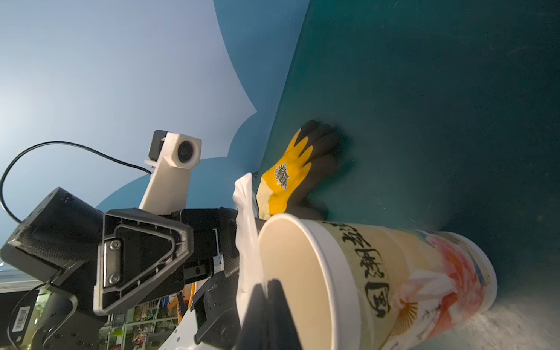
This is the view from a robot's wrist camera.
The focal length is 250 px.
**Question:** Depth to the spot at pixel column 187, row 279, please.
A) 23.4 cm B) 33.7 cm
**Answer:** A

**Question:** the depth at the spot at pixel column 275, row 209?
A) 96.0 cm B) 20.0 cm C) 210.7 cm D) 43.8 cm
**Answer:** D

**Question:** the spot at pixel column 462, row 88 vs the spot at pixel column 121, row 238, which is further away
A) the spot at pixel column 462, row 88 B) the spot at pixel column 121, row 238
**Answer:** A

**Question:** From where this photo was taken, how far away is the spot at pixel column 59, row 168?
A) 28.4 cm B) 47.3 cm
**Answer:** B

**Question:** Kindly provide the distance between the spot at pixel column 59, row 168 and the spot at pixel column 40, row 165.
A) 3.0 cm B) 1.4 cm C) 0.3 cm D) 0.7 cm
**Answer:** A

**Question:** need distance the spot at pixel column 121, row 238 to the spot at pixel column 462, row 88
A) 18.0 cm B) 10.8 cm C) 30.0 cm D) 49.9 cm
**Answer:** C

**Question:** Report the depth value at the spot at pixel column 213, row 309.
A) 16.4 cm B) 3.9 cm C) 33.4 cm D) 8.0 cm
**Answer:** C

